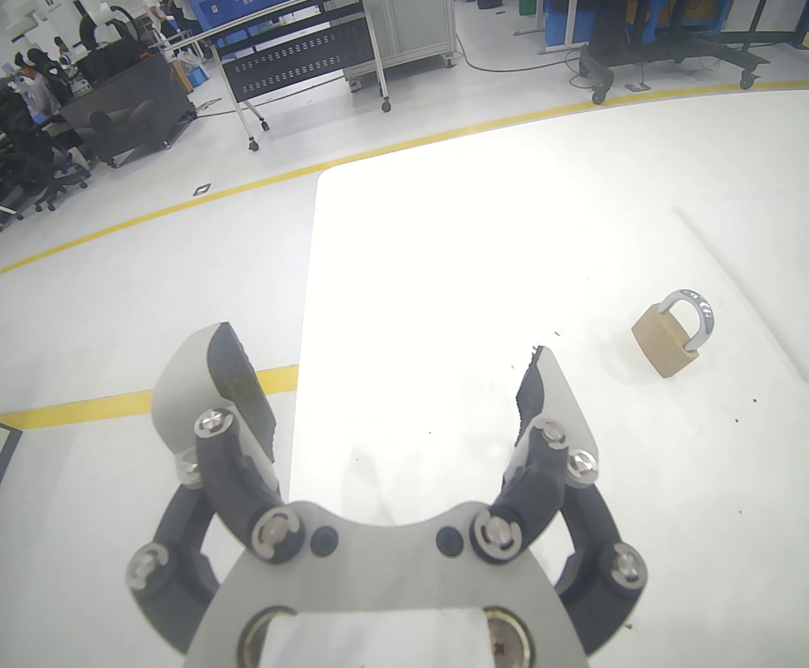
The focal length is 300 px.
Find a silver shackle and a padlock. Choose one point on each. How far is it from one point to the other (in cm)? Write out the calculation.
Silver shackle: at (681, 295), depth ~ 18.5 cm
Padlock: at (661, 337), depth ~ 20.6 cm
Difference across the image ~ 2.8 cm
Depth difference = 20.6 - 18.5 = 2.1 cm
Total distance = sqrt(difference across the image**2 + depth difference**2) = sqrt(2.8**2 + 2.1**2) = 3.5 cm
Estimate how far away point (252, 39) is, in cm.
179.2
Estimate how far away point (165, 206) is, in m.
2.055
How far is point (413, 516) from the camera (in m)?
0.200
